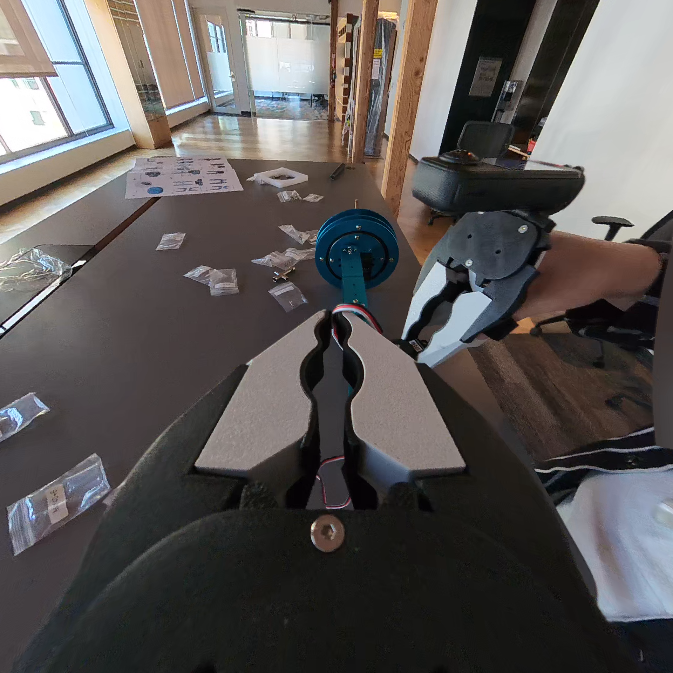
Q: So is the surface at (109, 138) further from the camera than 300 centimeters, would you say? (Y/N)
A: Y
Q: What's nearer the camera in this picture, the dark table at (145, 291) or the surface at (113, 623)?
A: That's the surface at (113, 623).
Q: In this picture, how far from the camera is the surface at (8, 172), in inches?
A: The camera is 120.6 inches from the surface at (8, 172).
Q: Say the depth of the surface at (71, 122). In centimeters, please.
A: The depth is 427.2 centimeters.
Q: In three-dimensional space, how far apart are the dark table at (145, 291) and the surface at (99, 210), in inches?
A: That's roughly 15.4 inches.
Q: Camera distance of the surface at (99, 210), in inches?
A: That's 25.1 inches.
